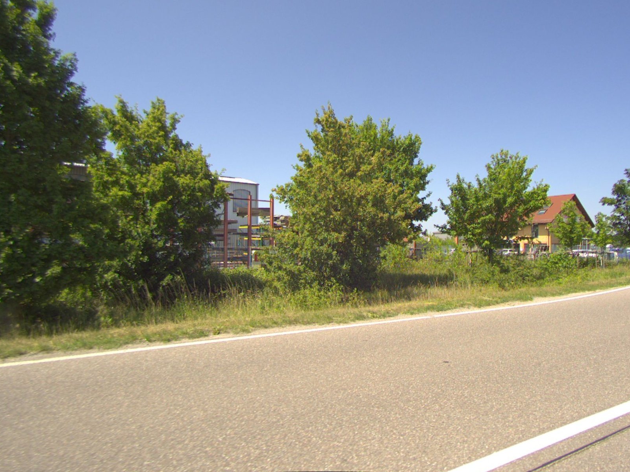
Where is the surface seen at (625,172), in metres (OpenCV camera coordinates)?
(24.92, -4.94, 30.34)

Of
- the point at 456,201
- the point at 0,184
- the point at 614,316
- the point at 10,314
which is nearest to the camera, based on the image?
the point at 0,184

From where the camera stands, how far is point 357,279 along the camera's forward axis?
12435 millimetres

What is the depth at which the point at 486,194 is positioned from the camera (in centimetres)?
1871

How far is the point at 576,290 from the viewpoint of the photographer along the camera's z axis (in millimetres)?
11484

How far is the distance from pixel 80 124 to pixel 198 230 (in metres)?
7.40

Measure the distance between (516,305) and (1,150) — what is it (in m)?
10.3

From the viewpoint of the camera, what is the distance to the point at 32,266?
6715mm

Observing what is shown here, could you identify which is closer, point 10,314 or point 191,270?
point 10,314

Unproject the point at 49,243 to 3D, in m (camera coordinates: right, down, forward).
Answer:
(-4.57, 0.12, 6.84)

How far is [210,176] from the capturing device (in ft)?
51.5

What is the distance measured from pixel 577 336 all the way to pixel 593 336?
0.30 metres

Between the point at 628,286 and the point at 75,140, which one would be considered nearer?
the point at 75,140

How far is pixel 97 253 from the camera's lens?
23.9 feet

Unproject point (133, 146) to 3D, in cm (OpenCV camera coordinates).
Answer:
(-634, -299, 1379)

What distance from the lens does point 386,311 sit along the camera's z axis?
7.77 metres

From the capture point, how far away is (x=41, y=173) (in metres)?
6.90

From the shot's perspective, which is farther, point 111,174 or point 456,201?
point 456,201

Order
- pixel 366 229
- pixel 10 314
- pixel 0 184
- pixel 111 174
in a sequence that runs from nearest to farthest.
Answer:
pixel 0 184 < pixel 10 314 < pixel 366 229 < pixel 111 174

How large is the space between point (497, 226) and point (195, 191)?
14849mm

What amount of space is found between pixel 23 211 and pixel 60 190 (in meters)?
0.75

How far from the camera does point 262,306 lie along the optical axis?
1038 centimetres

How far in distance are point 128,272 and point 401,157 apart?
42.1 feet
